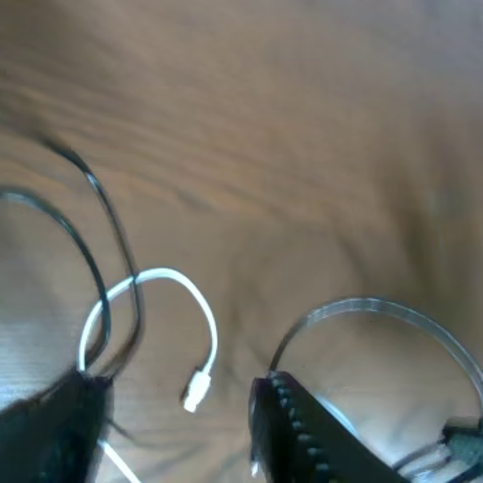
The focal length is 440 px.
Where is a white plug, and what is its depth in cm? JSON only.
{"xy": [200, 381], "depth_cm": 33.2}
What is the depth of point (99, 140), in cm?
28.9
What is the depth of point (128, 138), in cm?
29.9
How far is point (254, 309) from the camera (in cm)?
35.7
